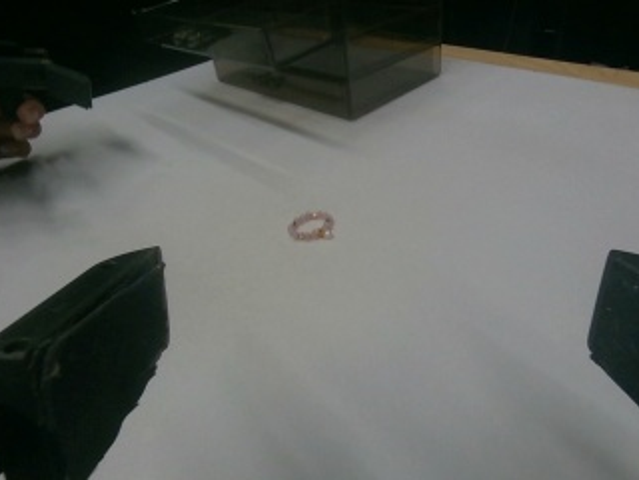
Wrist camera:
Which one is less deep in the scene, the point at (448,325) or the box at (330,51)? Answer in a sentence.
Answer: The closer one is the point at (448,325).
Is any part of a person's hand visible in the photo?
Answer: Yes, some fingers.
Which of the two, the point at (462,443) or the point at (526,239), is further from the camera? Tell me briefly.
Answer: The point at (526,239).
How far back is the point at (264,167) relative to the point at (206,317), as seen by the camera? Tell me briefly.
Answer: Around 4.6 in deeper.
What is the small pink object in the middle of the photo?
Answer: It is a small ring-shaped loop of pinkish beads.
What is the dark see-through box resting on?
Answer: The dark see-through box is resting on a white tabletop.
Range to the point at (544,85)? Tell me briefly.
Answer: Roughly 15.5 in.
